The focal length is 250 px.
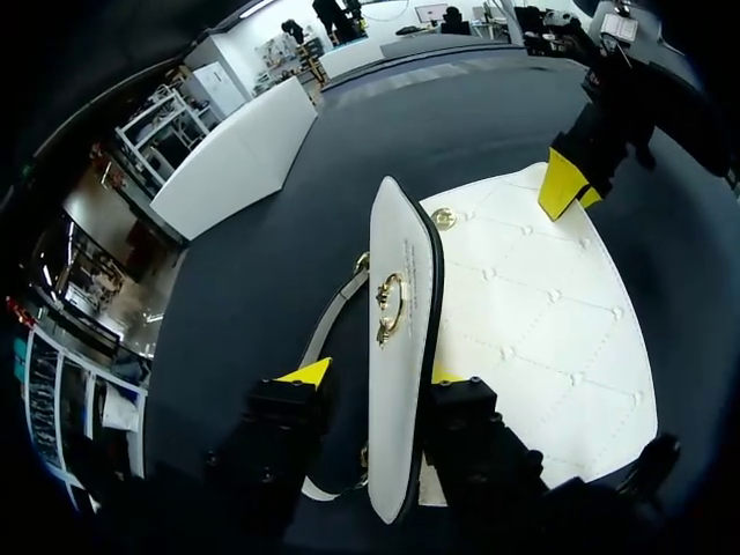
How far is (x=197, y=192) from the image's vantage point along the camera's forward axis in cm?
37.1

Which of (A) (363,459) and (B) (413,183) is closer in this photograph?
(A) (363,459)

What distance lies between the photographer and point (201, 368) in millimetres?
247

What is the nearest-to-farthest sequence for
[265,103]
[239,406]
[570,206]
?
[570,206]
[239,406]
[265,103]

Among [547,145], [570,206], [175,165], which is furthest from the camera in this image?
[175,165]

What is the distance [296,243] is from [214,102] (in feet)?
14.817

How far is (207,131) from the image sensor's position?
2.650 meters

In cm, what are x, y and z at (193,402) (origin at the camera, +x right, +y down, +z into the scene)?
(-22.7, 16.4, 22.3)

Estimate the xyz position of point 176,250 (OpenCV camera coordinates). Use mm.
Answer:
(-2817, -367, 2739)

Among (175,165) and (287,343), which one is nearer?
(287,343)

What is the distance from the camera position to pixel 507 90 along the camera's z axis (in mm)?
338

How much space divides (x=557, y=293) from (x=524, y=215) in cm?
6.0

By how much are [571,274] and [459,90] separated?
491 millimetres

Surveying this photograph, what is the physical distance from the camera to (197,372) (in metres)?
0.246

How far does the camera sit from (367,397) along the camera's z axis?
0.165m

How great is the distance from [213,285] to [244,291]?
0.312ft

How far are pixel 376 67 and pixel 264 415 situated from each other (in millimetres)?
1269

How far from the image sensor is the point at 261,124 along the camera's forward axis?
35.0cm

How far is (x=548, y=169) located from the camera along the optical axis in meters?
0.113

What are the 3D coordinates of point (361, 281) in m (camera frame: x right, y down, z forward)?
(-0.007, 0.005, 0.221)

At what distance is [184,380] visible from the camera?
0.248m

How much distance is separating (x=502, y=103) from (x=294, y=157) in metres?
0.421

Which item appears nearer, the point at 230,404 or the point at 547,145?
the point at 230,404
